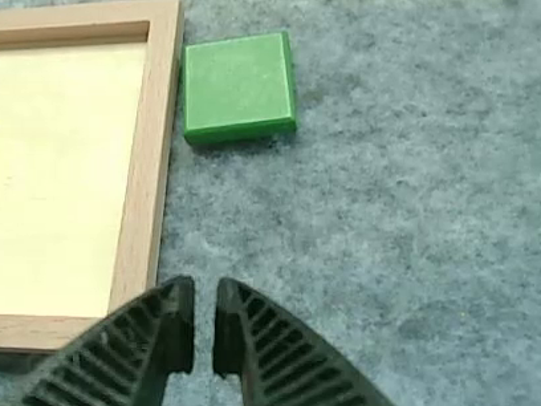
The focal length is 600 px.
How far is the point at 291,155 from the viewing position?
0.185 meters

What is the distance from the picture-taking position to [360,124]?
0.186 metres

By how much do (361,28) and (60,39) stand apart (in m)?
0.106

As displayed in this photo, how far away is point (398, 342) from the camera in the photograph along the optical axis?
6.28 inches

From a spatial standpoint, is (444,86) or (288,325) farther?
(444,86)

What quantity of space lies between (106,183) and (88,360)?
96 mm

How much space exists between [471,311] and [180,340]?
8.4cm

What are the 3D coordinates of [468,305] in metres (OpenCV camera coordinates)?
(0.051, 0.027, 0.161)

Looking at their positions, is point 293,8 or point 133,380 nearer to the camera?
point 133,380

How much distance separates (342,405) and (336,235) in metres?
0.084

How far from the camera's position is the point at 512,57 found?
0.620ft

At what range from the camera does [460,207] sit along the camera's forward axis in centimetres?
17.2

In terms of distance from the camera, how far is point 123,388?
0.095 meters

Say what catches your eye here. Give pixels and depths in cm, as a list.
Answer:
- green square (240, 86): 18.5 cm

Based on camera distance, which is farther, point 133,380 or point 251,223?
point 251,223

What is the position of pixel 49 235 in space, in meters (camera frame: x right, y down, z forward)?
(-0.068, 0.010, 0.181)

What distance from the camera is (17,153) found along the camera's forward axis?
19.4 centimetres

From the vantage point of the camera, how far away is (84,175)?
0.188m
